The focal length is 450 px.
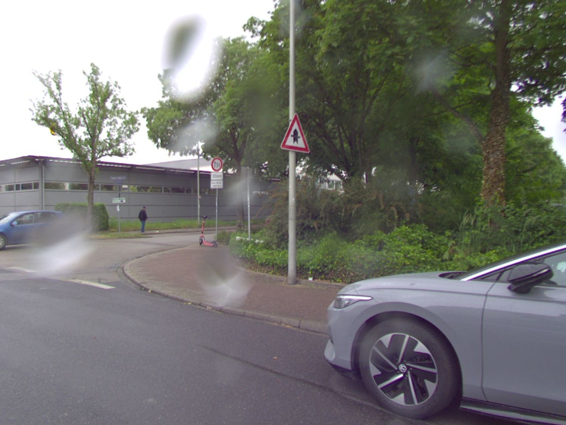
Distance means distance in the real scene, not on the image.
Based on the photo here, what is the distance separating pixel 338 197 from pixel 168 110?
1016 cm

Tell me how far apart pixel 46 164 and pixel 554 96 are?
28877 millimetres

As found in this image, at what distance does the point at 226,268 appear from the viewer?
11.2m

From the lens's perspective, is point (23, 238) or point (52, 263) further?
point (23, 238)

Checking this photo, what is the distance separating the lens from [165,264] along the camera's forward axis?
12.6 metres

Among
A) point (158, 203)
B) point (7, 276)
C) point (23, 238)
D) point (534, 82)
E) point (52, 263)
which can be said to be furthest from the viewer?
point (158, 203)

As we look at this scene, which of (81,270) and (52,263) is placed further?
(52,263)

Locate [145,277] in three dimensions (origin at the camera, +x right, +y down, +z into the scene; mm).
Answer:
(-3222, 1495, 10282)

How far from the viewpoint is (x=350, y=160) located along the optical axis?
15.9m

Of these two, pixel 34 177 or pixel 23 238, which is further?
pixel 34 177

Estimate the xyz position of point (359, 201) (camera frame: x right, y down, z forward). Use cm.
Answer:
(177, -26, 1091)

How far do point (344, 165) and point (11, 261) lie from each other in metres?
10.9

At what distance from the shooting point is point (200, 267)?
11.7m

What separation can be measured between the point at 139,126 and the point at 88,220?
19.3 feet

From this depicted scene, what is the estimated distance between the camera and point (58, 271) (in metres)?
11.0

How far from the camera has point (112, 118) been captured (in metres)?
25.3

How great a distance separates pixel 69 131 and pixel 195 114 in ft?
29.6

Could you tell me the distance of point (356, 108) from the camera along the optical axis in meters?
14.7

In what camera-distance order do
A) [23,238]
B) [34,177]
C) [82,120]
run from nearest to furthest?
[23,238]
[82,120]
[34,177]

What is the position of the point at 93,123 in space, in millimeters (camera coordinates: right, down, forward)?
(-10017, -4590, 22670)

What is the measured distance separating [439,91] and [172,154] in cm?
1217

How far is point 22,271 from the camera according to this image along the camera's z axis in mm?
10888

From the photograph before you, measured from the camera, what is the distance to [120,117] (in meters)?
25.2
